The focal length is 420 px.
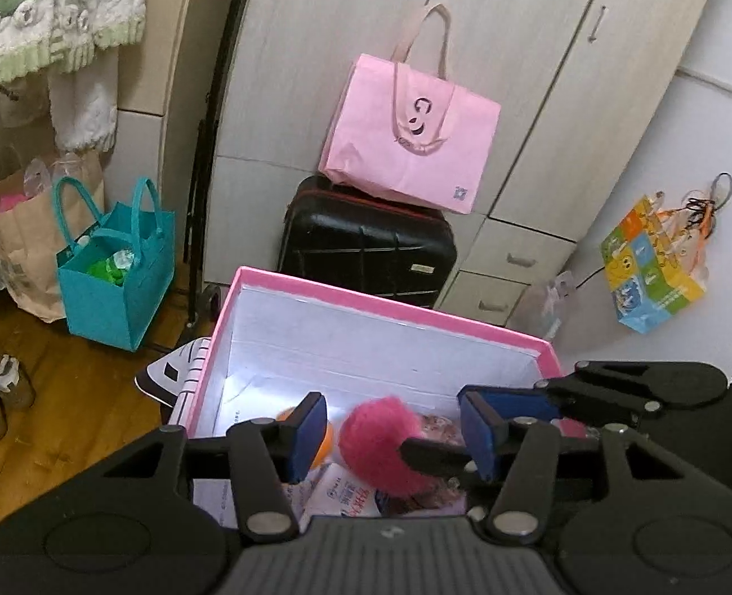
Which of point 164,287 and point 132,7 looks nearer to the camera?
point 132,7

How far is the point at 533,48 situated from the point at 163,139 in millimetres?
912

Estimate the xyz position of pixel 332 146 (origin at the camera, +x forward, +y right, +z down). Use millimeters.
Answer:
(757, -65, -284)

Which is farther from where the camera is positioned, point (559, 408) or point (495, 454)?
point (559, 408)

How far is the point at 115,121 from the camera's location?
0.855 metres

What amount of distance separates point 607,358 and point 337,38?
39.35 inches

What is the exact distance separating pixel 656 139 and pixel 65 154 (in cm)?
149.2

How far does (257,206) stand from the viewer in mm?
971

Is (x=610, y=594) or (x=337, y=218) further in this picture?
(x=337, y=218)

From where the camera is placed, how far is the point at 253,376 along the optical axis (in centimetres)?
27.6

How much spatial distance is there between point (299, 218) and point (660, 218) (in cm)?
78.4

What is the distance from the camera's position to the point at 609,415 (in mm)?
160

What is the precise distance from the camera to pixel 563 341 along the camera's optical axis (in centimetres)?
116.4

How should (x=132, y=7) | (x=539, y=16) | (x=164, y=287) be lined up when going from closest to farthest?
(x=132, y=7)
(x=539, y=16)
(x=164, y=287)

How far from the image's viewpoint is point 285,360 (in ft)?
0.875

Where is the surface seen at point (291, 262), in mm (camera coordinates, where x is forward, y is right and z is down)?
(825, -148, -69)

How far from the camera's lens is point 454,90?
0.763 metres

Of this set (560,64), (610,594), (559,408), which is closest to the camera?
(610,594)

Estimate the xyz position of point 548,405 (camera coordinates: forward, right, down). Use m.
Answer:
(0.185, 0.088, 0.052)

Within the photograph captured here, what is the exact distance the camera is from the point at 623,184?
1.010 m

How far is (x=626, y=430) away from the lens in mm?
88

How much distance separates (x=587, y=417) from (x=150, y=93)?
3.540ft

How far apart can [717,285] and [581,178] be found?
0.481 meters
